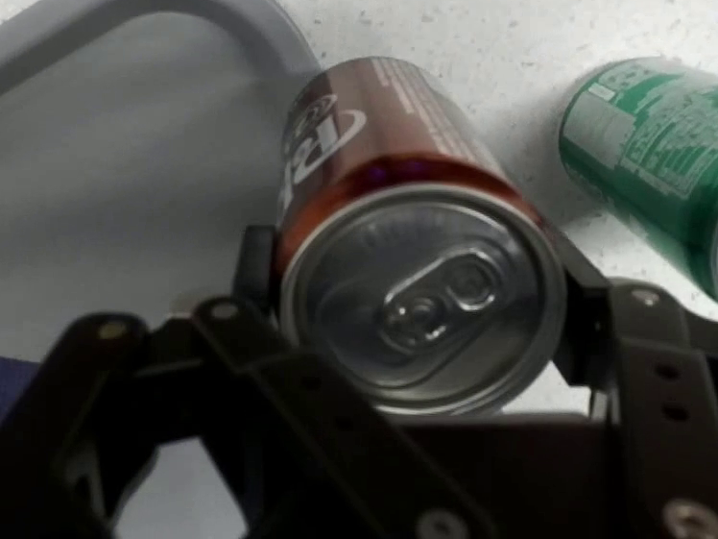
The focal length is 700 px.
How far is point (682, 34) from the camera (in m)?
0.258
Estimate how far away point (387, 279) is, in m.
0.141
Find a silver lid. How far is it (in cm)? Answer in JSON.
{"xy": [425, 278], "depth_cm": 14.1}
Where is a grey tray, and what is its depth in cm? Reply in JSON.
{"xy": [36, 194], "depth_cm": 28.1}
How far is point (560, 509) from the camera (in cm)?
8.1
